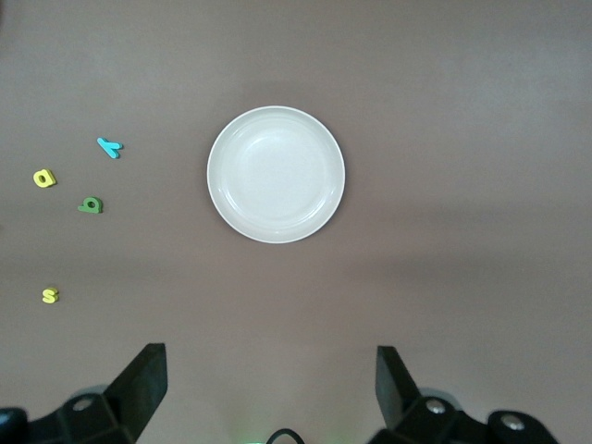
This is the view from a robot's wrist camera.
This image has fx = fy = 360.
Ignoring sideways offset, the plate at pixel x=276, y=168 is ahead of the fingertips along the gripper's axis by 38 cm.
In my own camera frame, to point at the plate at pixel x=276, y=168 I have to go up.
